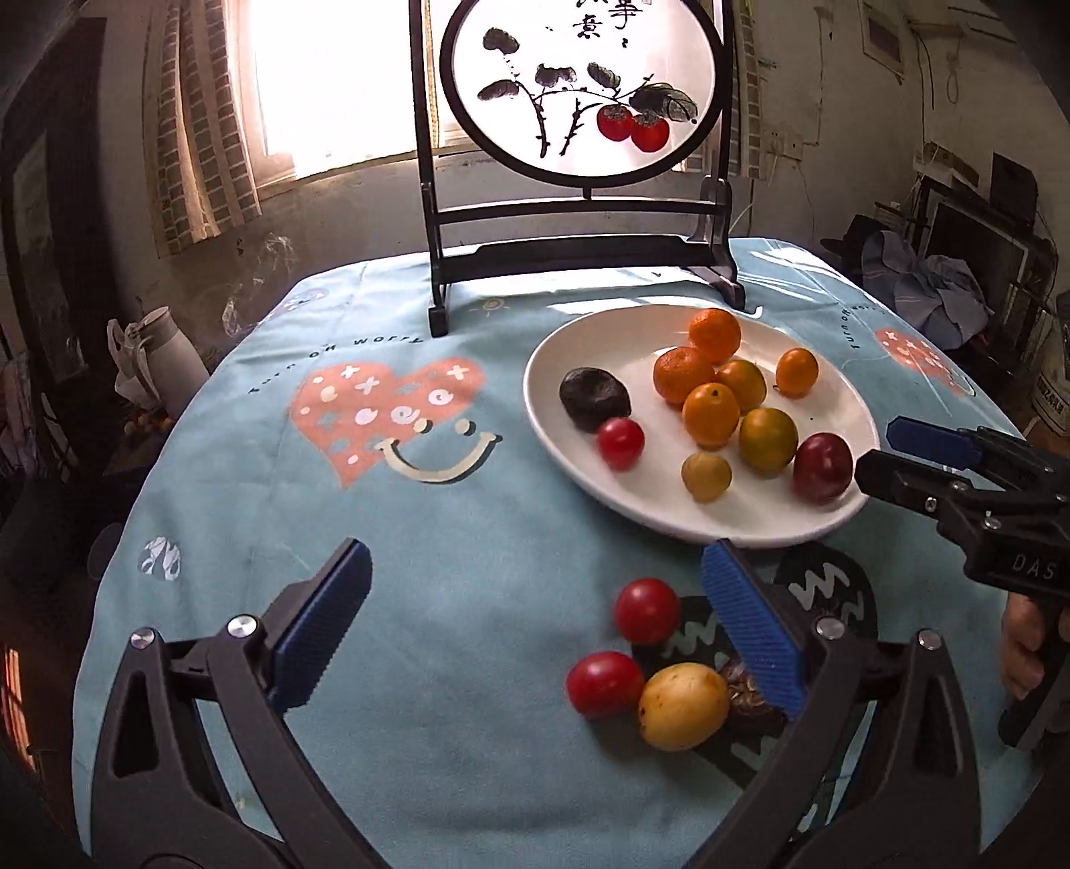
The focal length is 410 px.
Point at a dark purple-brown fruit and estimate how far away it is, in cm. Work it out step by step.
Position in the image: (592, 396)
Opposite edges: (565, 409), (621, 383)
Apparent span = √((621 − 565)² + (409 − 383)²) = 62 px
True span ≈ 4.1 cm
Depth = focal length × true span ÷ apparent span = 410 × 4.1 ÷ 62 = 27.1 cm
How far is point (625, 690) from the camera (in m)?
0.131
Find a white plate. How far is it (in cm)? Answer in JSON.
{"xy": [760, 514], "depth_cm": 20.6}
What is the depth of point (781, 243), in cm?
60.4
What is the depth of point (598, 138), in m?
0.358
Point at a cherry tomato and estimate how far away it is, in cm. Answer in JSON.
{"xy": [603, 683], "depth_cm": 13.3}
